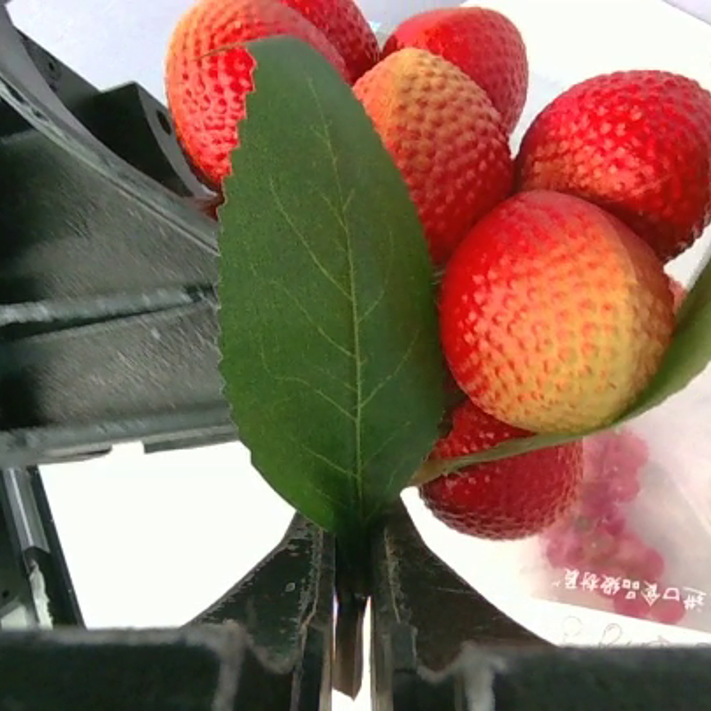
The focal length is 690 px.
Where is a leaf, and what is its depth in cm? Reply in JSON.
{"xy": [332, 367], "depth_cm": 10.3}
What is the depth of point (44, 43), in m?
0.620
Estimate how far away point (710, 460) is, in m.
0.423
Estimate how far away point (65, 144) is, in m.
0.119
